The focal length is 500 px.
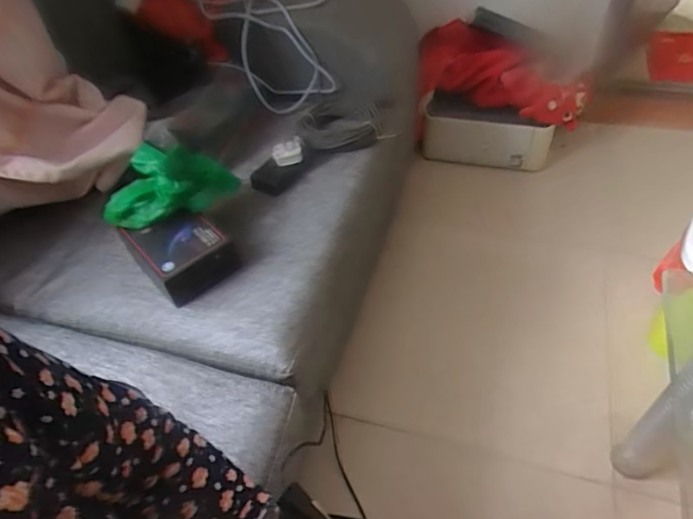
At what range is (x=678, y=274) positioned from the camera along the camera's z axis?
0.702 meters

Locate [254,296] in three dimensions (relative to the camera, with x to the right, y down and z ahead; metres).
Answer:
(-0.131, 0.052, 0.712)

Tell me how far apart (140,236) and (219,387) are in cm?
27.5

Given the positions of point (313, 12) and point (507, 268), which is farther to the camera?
point (507, 268)

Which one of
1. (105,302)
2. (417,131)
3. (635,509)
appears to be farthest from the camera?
(417,131)

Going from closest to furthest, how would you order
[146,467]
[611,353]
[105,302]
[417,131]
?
1. [146,467]
2. [105,302]
3. [611,353]
4. [417,131]

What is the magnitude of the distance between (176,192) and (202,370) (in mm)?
262

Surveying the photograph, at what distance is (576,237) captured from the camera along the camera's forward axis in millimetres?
1289

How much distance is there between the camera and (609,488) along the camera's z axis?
0.900 m

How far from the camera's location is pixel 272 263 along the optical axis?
29.94 inches

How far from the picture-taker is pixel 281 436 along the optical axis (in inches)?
23.65

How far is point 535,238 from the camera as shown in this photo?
52.19 inches

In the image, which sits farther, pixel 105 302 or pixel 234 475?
pixel 105 302

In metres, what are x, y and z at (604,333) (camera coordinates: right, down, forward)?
(0.573, 0.163, 1.112)

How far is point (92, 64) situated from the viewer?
39.67 inches

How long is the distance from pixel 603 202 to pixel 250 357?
1.073 m

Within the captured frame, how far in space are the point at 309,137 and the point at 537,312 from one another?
0.692 meters

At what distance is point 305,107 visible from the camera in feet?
3.501

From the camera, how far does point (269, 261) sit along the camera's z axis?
76.5 cm

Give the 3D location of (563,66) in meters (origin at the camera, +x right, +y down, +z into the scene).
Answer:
(0.565, -0.502, 1.300)

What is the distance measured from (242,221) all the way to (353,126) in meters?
0.281

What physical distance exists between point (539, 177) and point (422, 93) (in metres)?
0.444

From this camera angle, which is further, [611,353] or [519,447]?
[611,353]
